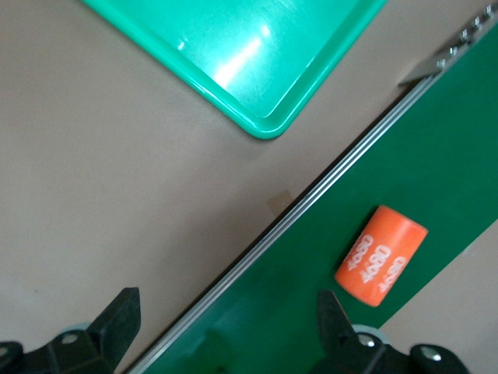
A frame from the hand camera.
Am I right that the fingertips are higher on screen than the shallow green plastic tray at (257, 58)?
no
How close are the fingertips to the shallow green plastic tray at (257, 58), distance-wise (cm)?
approx 25.3 cm
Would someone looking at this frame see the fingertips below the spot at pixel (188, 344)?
no
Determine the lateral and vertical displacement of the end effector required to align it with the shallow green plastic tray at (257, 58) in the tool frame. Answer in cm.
right: 1.9 cm / up: 17.9 cm
